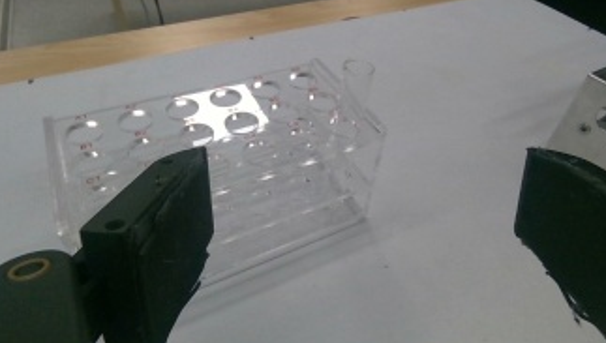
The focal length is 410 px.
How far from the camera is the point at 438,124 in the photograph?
334mm

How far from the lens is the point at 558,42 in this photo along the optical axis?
1.476ft

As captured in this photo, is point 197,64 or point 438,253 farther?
point 197,64

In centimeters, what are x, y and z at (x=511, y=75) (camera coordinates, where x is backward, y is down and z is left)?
(-39.3, -9.5, -20.8)

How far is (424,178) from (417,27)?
244 mm

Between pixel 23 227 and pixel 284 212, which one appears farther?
pixel 23 227

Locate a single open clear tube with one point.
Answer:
[357,81]

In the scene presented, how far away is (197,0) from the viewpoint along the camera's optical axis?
6.791 feet

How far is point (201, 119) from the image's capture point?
214 mm

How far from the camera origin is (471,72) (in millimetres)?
395

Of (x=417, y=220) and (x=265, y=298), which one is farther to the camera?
(x=417, y=220)

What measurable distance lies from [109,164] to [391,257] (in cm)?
16.0

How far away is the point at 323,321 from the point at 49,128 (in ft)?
0.548

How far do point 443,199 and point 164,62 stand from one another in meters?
0.275

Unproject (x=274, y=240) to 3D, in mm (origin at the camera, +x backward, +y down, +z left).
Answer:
(-239, 40, 16)

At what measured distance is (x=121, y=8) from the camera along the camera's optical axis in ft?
4.854

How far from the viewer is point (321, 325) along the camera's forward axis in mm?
211

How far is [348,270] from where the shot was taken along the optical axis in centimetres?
23.4
